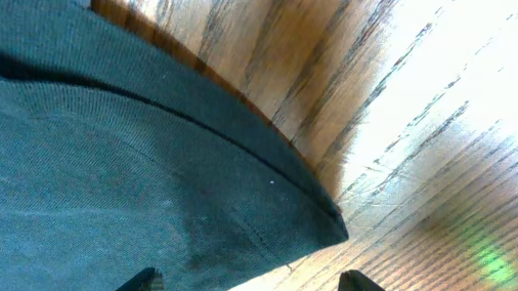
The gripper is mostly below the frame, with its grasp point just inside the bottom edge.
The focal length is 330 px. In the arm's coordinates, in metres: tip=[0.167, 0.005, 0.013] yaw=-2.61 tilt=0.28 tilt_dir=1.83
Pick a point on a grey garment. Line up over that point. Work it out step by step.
Grey garment: pixel (108, 172)
Spot straight below the gripper: (254, 226)
Offset right in the picture ≈ -0.047 m
Offset up in the picture ≈ 0.018 m
Picture right, in the arm's axes = (cos(yaw), sin(yaw)) = (cos(-2.61), sin(-2.61)) = (-0.862, -0.507)
Picture up, in the arm's axes = (-sin(yaw), cos(yaw)) = (0.507, -0.862)
Move = offset right × picture right + offset up × picture up = -0.047 × (-0.862, -0.507) + 0.018 × (0.507, -0.862) = (0.050, 0.008) m
Goal = tip + move = (0.167, 0.005) + (0.050, 0.008) = (0.217, 0.013) m
Distance to move = √(0.050² + 0.008²) = 0.051 m
Lined up before the move (within 0.02 m)? 0.051 ≥ 0.02, so no
